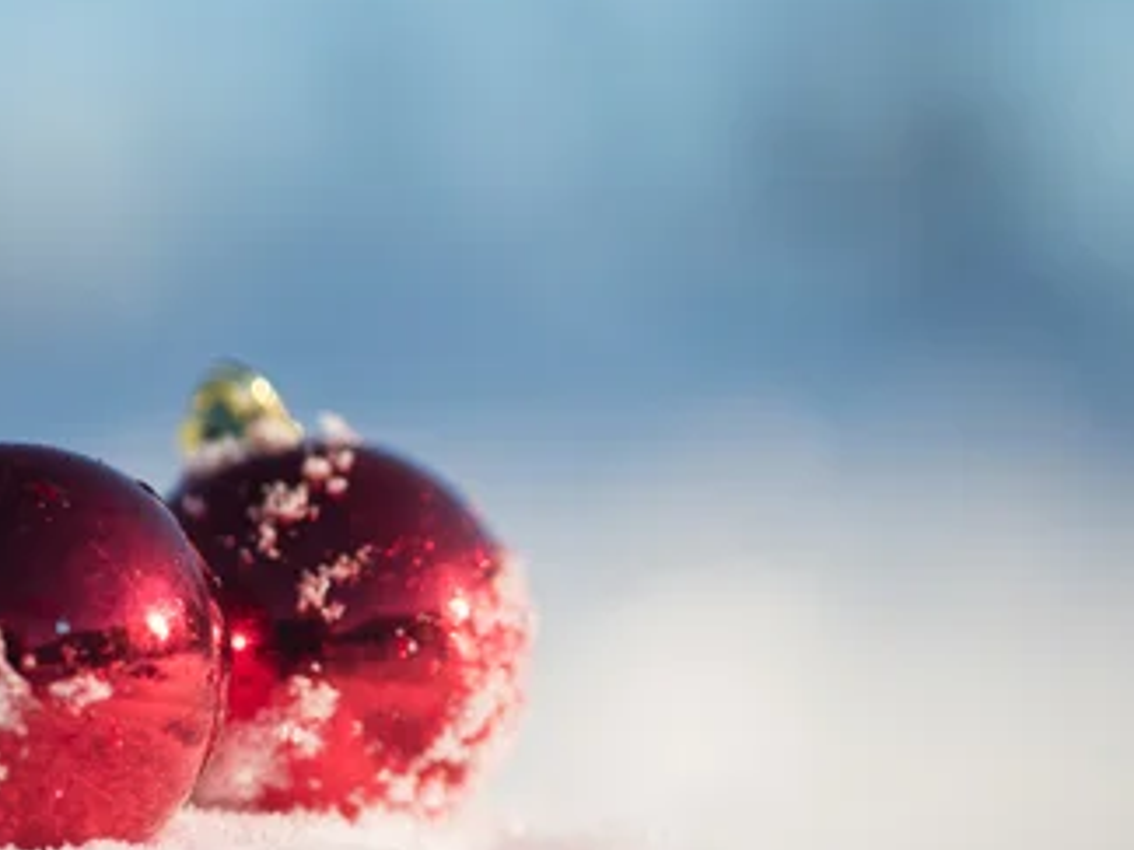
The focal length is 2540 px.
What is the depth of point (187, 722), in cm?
34.3
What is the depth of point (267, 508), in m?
0.39
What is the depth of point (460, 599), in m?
0.38
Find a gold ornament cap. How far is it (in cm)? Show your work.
Pixel: (236, 411)
Edge pixels: (183, 421), (285, 404)
Span in the image = √((285 - 183)² + (421 - 404)²) = 103 px
True span ≈ 1.7 cm
Depth = focal length · true span / span in the image = 2540 · 1.7 / 103 = 41.9 cm
